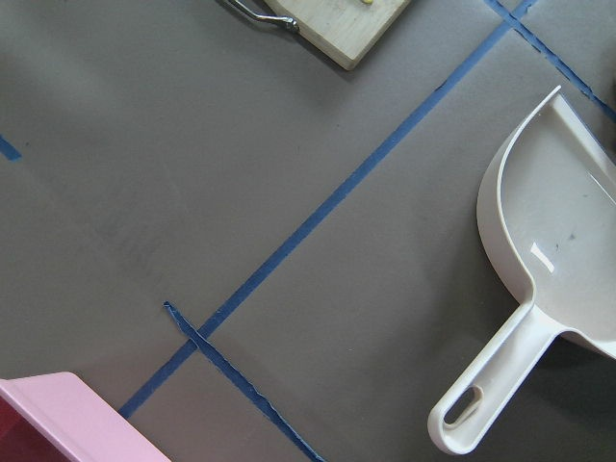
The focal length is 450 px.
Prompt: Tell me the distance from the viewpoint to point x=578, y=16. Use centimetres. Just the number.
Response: 42.1

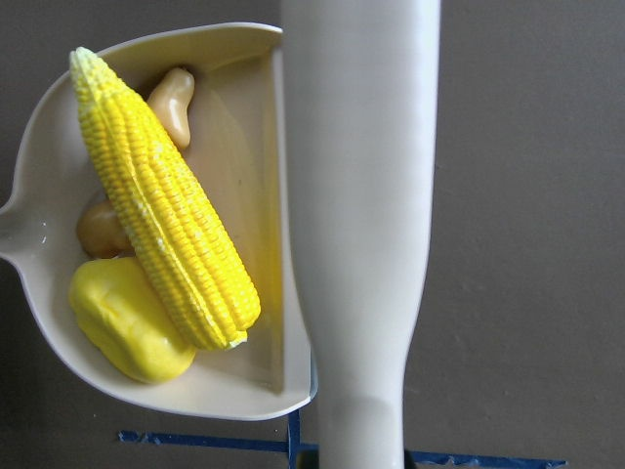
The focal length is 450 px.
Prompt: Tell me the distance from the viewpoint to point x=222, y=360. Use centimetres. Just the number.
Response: 29.0

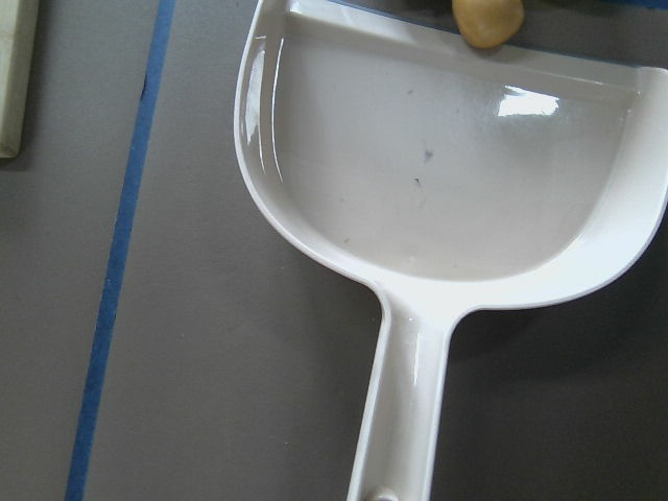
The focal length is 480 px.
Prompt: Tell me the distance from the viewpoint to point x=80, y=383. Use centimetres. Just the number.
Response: 26.7

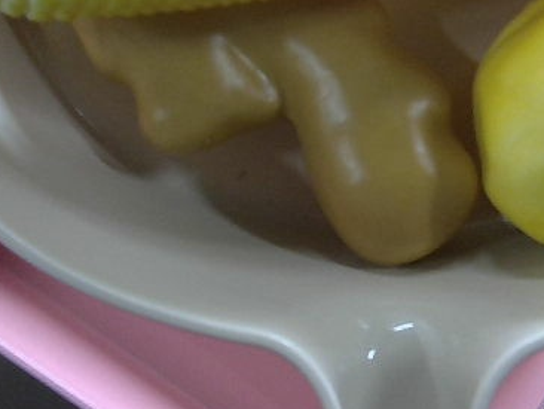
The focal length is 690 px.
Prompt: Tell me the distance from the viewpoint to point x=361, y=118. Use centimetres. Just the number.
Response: 15.3

